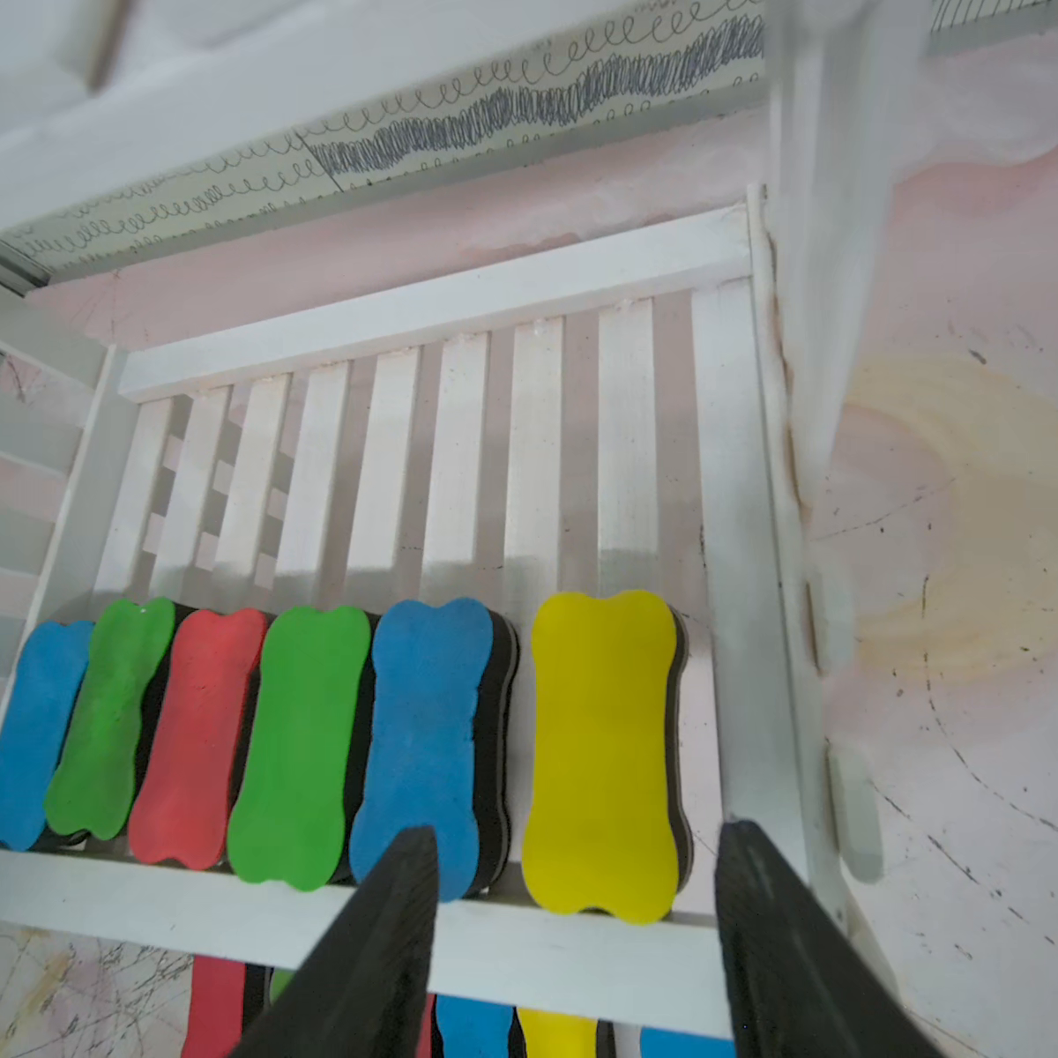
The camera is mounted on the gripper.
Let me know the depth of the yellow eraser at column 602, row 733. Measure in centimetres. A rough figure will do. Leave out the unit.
15
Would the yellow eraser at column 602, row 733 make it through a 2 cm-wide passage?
No
